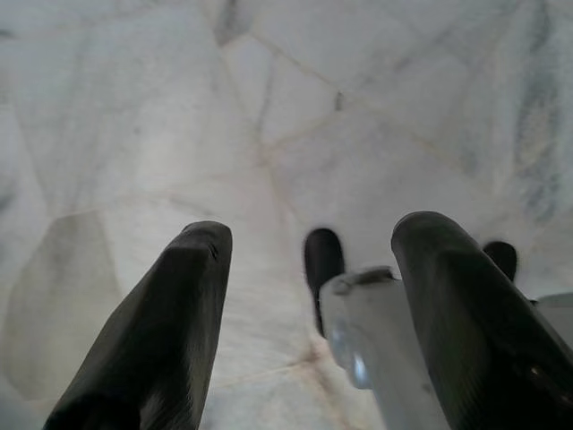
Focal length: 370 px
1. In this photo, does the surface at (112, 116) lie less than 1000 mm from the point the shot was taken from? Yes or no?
yes
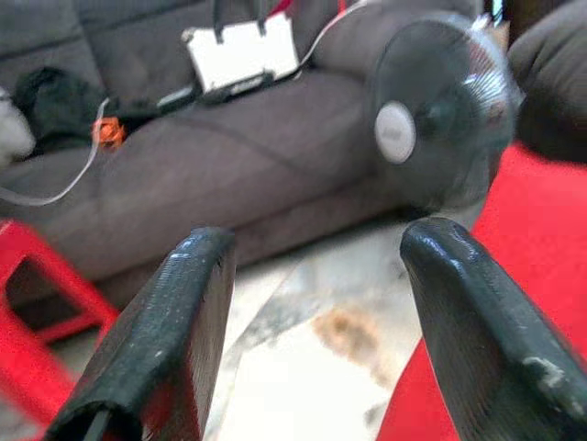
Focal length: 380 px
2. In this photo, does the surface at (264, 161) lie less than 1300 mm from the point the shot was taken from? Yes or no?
yes
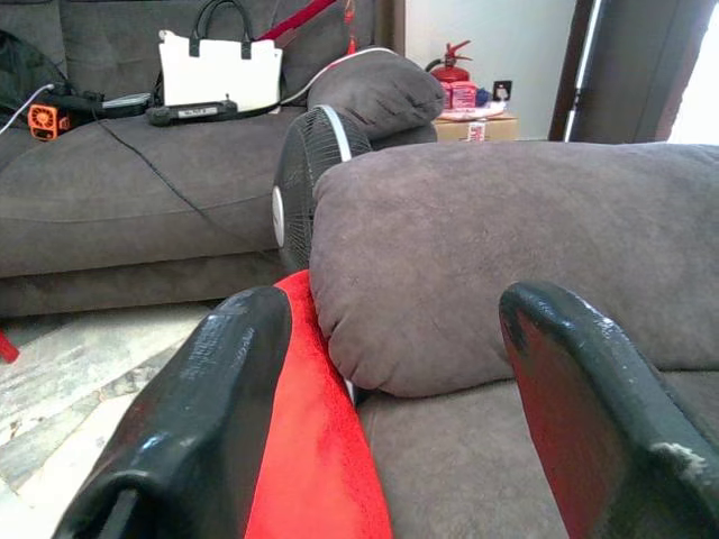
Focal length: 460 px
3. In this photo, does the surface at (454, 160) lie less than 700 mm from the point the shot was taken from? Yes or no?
yes
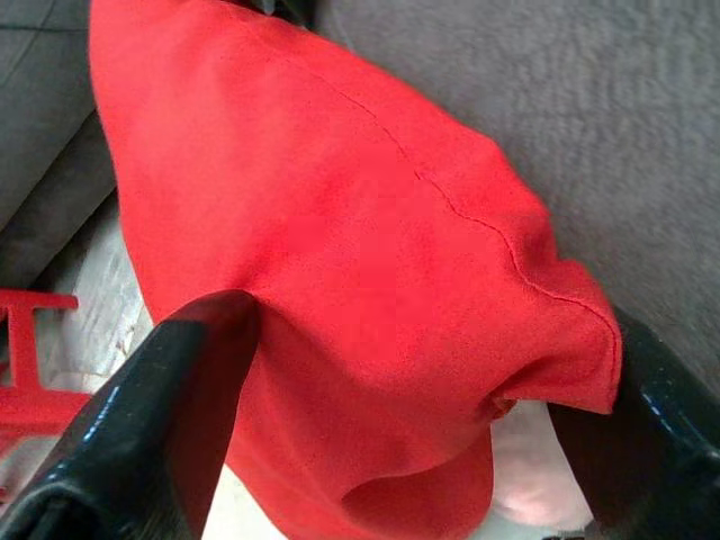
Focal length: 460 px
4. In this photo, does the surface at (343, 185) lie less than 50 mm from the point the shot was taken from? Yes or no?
no
